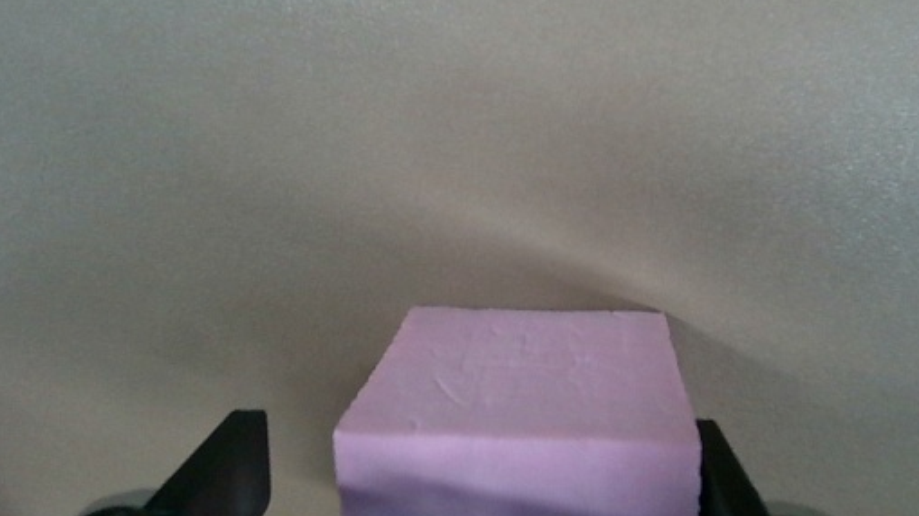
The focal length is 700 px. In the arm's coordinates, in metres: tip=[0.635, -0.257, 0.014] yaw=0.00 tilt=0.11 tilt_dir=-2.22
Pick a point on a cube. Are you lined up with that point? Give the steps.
Cube: pixel (513, 414)
Going straight down, the gripper lands at: (474, 452)
Offset right in the picture ~ 0.013 m
Offset up in the picture ~ 0.029 m
Picture right, in the arm's axes = (cos(yaw), sin(yaw)) = (cos(0.00), sin(0.00)) = (1.000, 0.000)
Picture up, in the arm's axes = (-sin(yaw), cos(yaw)) = (0.000, 1.000)
Move = offset right * picture right + offset up * picture up = 0.013 * (1.000, 0.000) + 0.029 * (0.000, 1.000) = (0.013, 0.029) m
New position = tip + move = (0.635, -0.257) + (0.013, 0.029) = (0.648, -0.228) m
Length of the move = sqrt(0.013**2 + 0.029**2) = 0.032 m
Lined up (within 0.02 m)? 0.032 >= 0.02, so no
